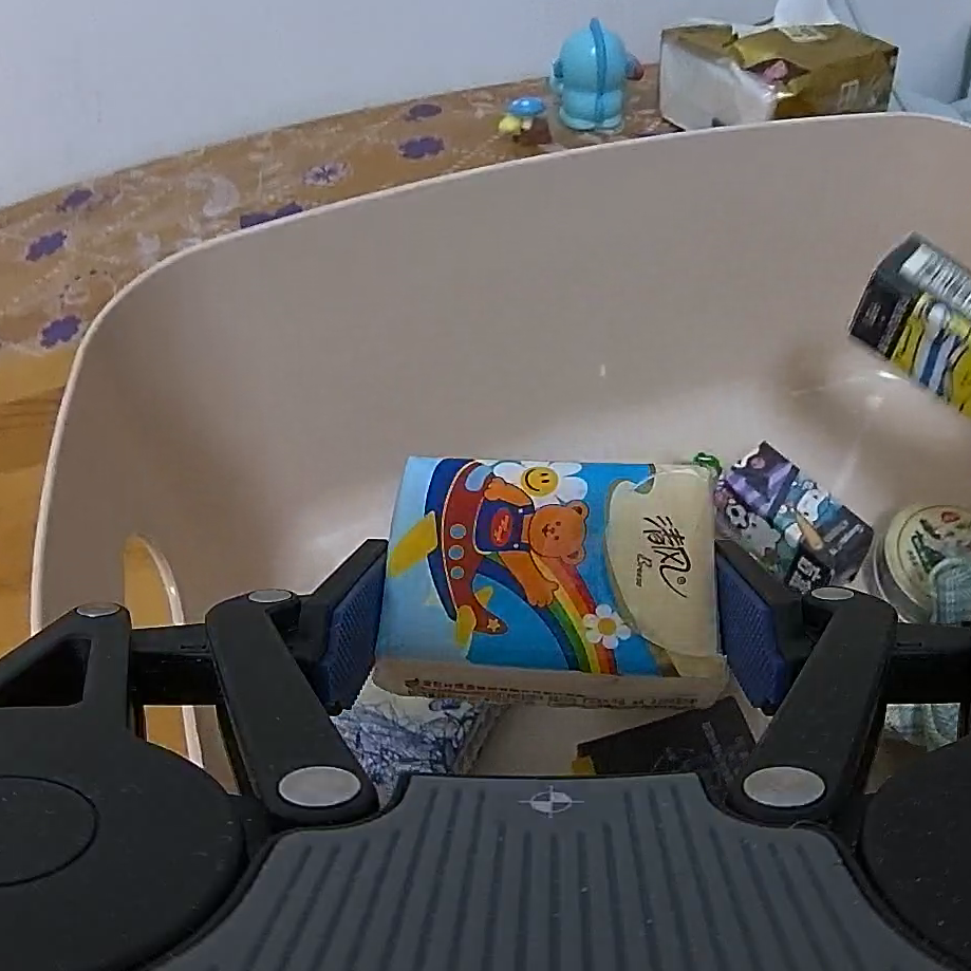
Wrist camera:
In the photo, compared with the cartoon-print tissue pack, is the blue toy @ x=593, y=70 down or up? up
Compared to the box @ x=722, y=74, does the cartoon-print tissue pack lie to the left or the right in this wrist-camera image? left
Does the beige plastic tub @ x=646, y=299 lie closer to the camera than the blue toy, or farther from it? closer
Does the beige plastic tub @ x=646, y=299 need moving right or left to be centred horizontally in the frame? left
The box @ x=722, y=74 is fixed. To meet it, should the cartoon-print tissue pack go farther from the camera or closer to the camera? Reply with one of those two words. farther
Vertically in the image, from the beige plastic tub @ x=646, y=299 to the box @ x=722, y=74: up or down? up
